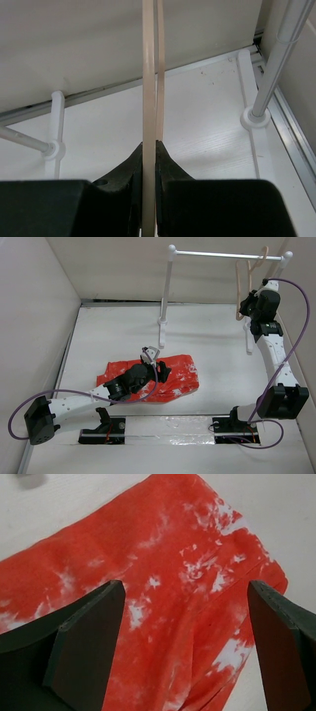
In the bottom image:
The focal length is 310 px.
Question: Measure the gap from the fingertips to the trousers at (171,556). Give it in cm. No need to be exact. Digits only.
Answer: 16

